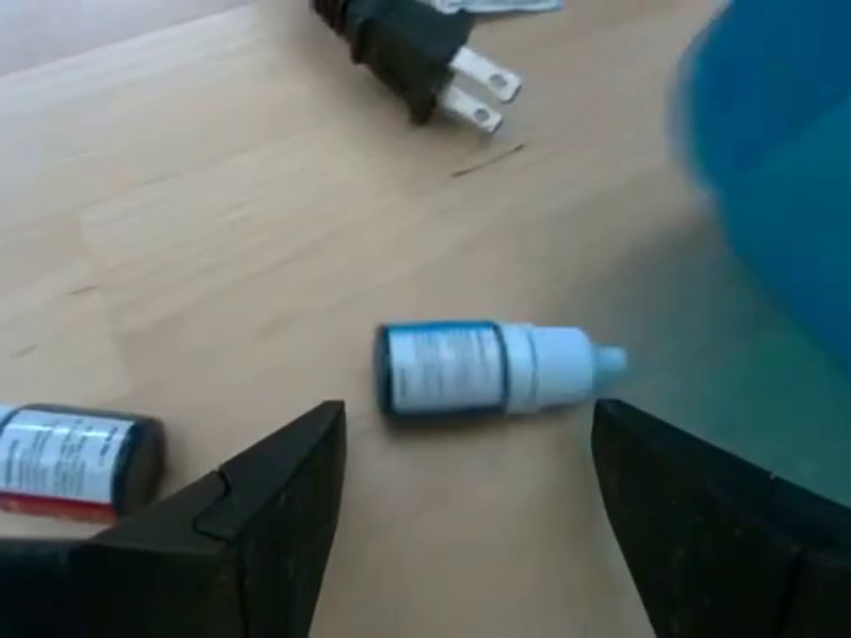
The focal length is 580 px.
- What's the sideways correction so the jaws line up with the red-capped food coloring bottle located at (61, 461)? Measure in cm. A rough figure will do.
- I'd say 6 cm to the left.
